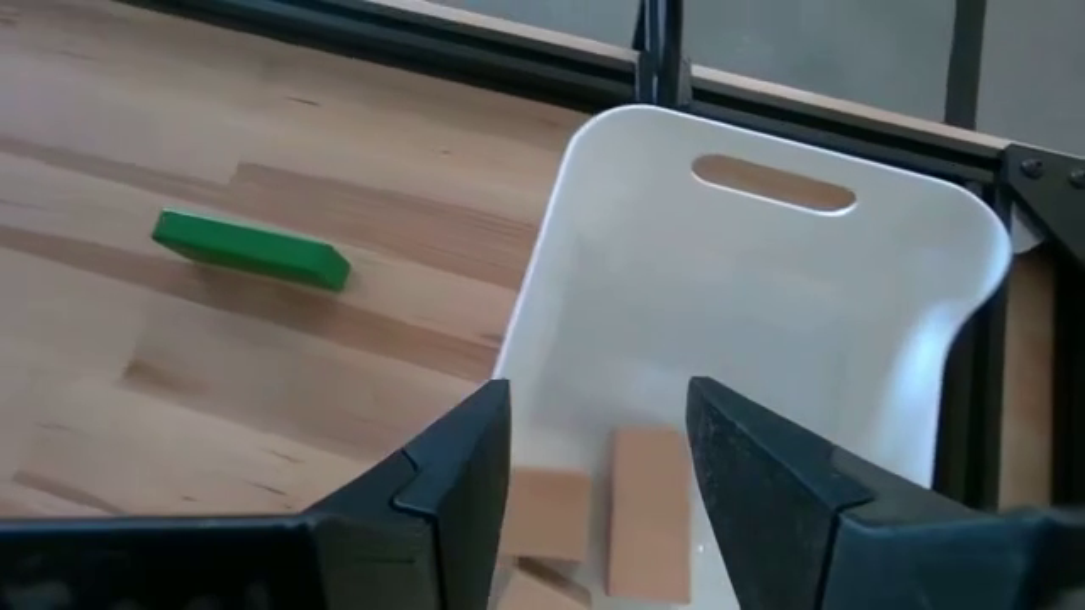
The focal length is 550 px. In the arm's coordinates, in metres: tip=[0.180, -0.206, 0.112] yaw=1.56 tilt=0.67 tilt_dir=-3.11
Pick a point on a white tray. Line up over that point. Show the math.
White tray: pixel (763, 322)
Spot straight below the gripper: (590, 444)
Error right in the picture ≈ 0.076 m
Error up in the picture ≈ 0.052 m
Picture right, in the arm's axes = (cos(yaw), sin(yaw)) = (cos(1.56), sin(1.56)) = (0.011, 1.000)
Picture up, in the arm's axes = (-sin(yaw), cos(yaw)) = (-1.000, 0.011)
Move = error right · picture right + error up · picture up = 0.076 · (0.011, 1.000) + 0.052 · (-1.000, 0.011) = (-0.051, 0.077) m
Goal = tip + move = (0.180, -0.206) + (-0.051, 0.077) = (0.129, -0.129) m
Length of the move = √((-0.051)² + 0.077²) = 0.092 m
Lined up before the move (within 0.02 m)? 0.092 ≥ 0.02, so no
